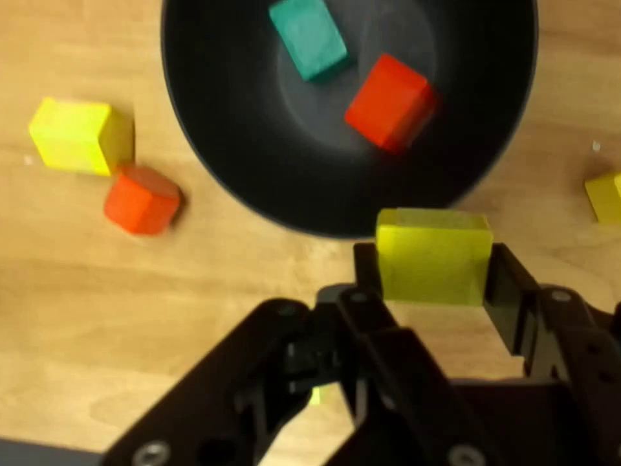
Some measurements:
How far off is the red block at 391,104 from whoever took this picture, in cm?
The red block at 391,104 sits about 23.6 cm away.

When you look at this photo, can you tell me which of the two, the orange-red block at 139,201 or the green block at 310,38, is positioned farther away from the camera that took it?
The orange-red block.

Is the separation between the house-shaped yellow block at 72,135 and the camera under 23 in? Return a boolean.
true

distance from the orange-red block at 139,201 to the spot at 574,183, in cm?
Around 25.3 cm, point to point.

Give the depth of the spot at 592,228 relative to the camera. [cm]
About 27.0 cm from the camera.

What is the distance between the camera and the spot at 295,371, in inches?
Roughly 4.6 in from the viewpoint.

